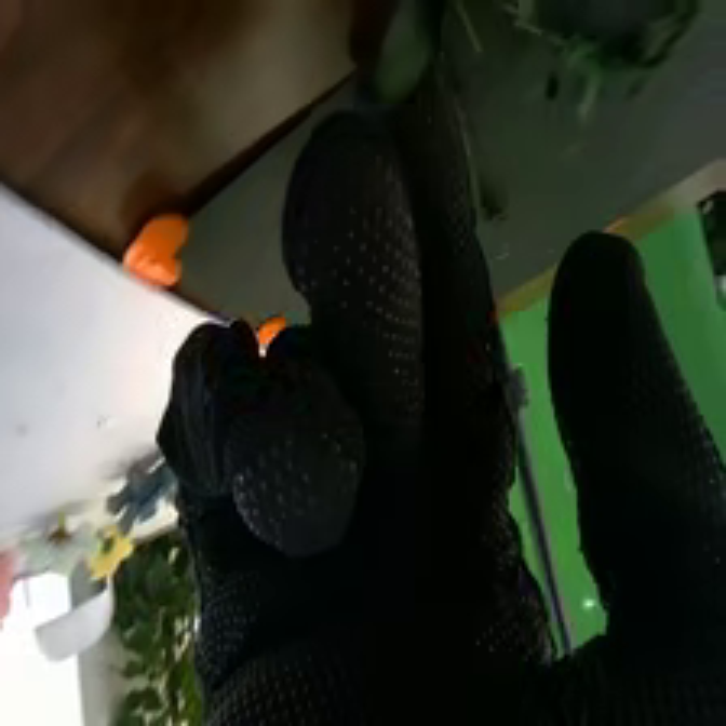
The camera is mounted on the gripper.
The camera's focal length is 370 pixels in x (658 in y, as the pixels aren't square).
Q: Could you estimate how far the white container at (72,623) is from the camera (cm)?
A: Approximately 235.9 centimeters
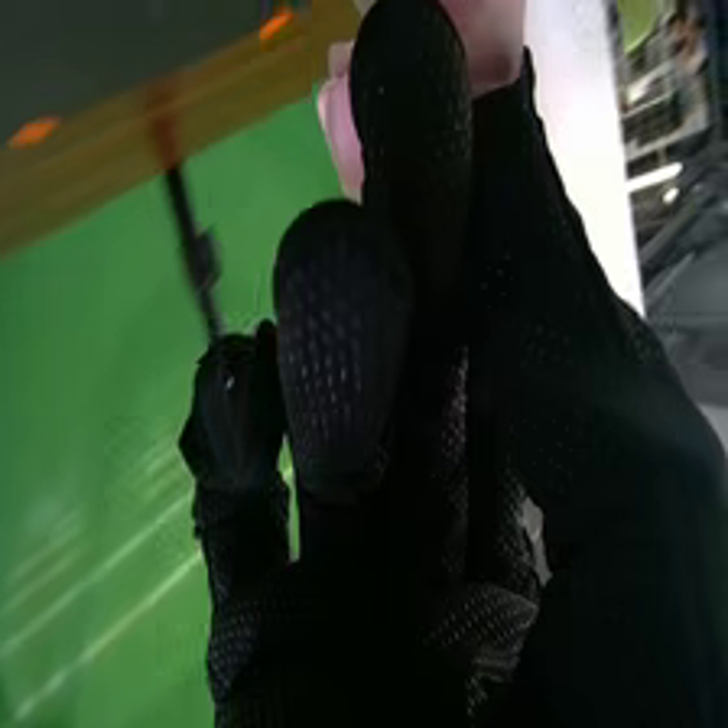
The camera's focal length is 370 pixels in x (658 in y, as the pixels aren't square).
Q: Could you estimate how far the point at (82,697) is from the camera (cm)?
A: Approximately 106.1 centimeters
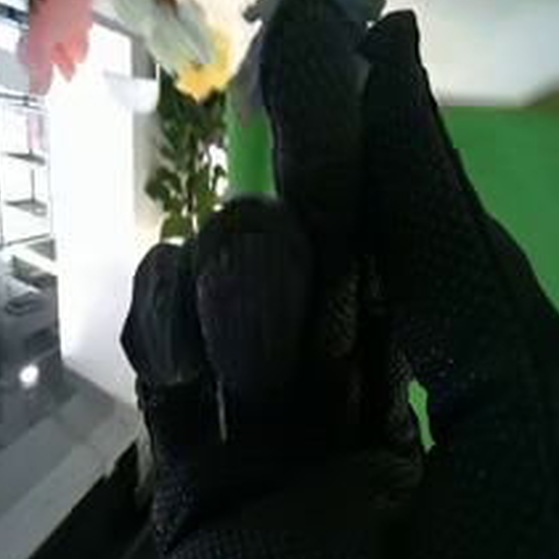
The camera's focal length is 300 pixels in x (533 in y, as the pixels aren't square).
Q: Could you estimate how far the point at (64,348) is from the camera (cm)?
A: Approximately 323.1 centimeters
